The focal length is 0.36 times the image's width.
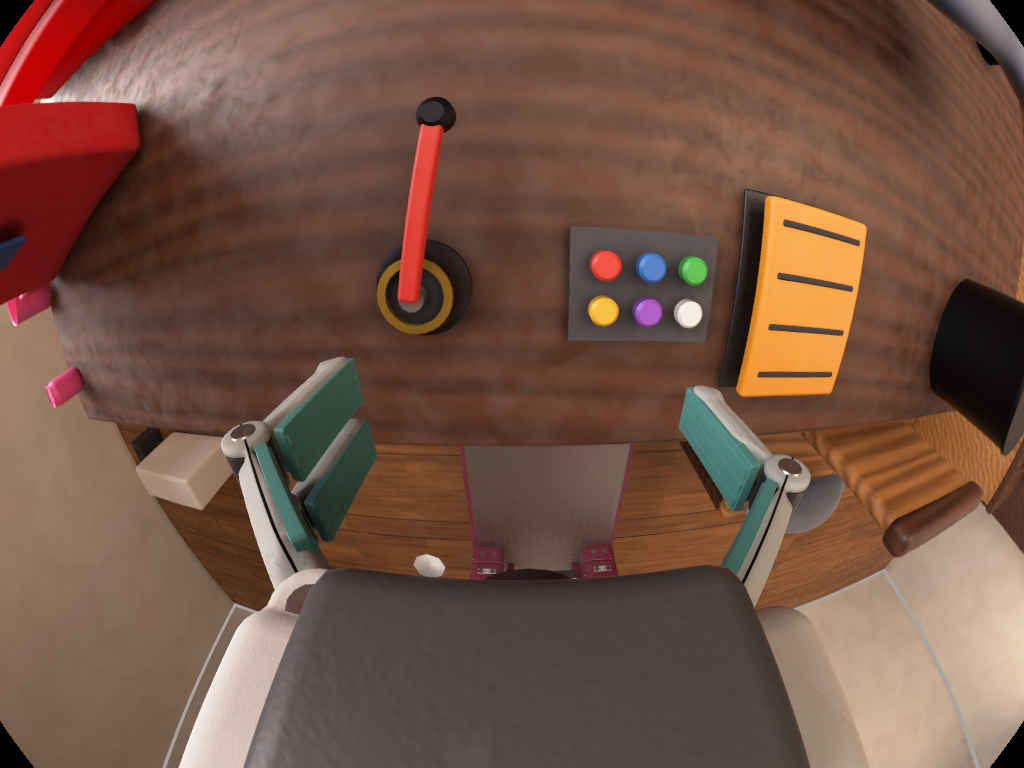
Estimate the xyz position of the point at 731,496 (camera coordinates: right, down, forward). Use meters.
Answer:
(0.064, 0.033, 0.092)

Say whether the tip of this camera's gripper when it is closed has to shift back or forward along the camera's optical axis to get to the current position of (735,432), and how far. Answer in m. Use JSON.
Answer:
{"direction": "back", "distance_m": 0.035}

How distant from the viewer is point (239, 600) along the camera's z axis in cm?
231.7

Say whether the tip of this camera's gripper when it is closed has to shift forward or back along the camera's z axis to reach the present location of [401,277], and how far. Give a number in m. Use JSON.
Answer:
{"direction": "forward", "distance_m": 0.155}

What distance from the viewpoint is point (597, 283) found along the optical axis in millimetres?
340

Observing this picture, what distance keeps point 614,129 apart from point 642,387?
27.5cm

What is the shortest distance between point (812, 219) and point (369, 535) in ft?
6.44

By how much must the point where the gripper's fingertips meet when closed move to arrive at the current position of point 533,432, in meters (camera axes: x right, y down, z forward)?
(0.021, 0.047, 0.297)

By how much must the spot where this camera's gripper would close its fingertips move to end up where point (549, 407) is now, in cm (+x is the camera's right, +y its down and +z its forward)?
(3.8, 1.7, 28.1)

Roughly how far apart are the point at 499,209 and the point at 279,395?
0.36 meters

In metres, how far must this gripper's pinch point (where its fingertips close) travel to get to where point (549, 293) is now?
0.25

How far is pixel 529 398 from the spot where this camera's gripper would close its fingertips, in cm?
27.7

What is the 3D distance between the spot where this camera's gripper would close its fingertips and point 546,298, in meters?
0.25

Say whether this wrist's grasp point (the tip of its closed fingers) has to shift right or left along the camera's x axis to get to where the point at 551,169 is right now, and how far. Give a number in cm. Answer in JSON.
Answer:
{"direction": "right", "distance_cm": 3.2}

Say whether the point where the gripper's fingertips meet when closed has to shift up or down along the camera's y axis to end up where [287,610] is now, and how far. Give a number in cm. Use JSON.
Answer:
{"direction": "down", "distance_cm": 2.2}

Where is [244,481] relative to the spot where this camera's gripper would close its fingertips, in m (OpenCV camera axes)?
(-0.068, 0.014, -0.063)

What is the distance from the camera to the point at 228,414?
43.5 centimetres

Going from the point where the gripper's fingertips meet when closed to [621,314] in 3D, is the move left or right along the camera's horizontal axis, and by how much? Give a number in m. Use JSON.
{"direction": "right", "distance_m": 0.105}

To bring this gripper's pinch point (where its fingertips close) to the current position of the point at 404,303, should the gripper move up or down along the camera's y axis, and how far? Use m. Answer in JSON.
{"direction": "up", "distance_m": 0.081}

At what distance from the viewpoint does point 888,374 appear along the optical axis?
0.38m
